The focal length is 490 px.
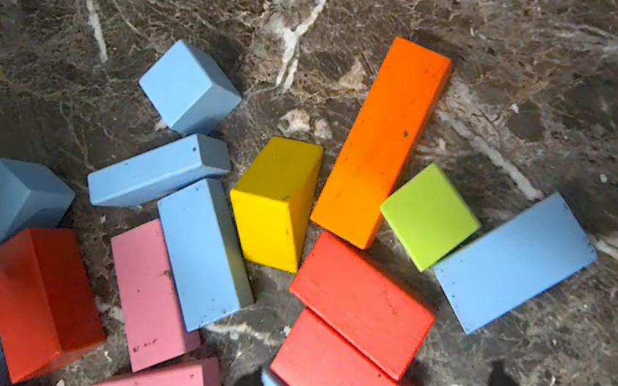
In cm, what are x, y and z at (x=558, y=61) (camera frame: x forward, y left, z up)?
(20.8, -11.4, 5.6)

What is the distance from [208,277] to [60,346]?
72 mm

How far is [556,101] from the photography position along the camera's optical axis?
0.680ft

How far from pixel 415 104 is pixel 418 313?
0.273ft

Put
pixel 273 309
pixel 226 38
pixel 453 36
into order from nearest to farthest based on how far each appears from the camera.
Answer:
pixel 453 36 < pixel 273 309 < pixel 226 38

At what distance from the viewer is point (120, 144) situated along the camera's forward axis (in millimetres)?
285

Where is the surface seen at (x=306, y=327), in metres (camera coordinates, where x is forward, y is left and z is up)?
(0.226, 0.000, -0.053)

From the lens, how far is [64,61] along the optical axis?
0.303m

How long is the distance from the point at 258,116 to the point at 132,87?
0.080 m

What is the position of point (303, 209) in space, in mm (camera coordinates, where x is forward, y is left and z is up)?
(234, 1, -6)

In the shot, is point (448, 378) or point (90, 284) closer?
point (448, 378)

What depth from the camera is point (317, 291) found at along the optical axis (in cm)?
22.5

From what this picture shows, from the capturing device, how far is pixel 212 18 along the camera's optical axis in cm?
27.1

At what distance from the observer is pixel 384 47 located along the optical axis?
0.236m

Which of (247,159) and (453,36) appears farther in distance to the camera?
(247,159)

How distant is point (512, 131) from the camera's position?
214 mm

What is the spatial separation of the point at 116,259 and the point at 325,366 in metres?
0.114

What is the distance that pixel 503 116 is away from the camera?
215mm

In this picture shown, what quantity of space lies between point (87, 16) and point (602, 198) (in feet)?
0.962

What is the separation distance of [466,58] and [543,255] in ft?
0.294

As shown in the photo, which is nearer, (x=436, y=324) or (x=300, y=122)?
(x=436, y=324)

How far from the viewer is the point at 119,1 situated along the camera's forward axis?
0.962ft

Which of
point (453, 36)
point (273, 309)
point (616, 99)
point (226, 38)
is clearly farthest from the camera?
point (226, 38)
